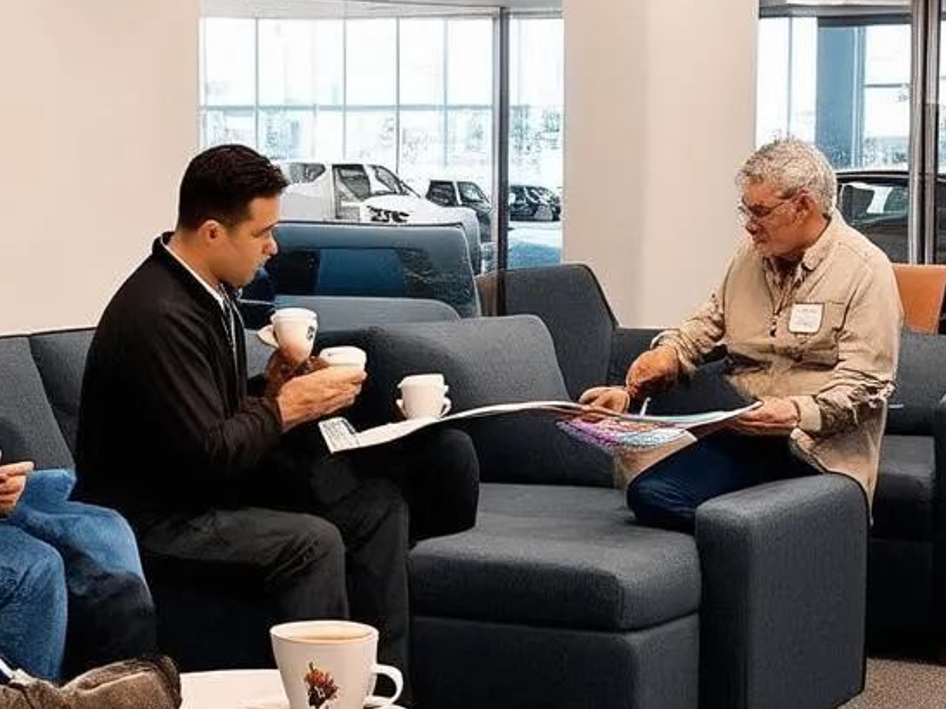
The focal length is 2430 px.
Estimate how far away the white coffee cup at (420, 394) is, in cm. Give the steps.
Endpoints: (396, 402), (451, 402)
Physical size ≈ 10.7 cm
Apparent size = 451 − 396 = 55 px
Distance from the camera = focal length × physical size ÷ apparent size = 2430 × 10.7 ÷ 55 = 472.7 cm
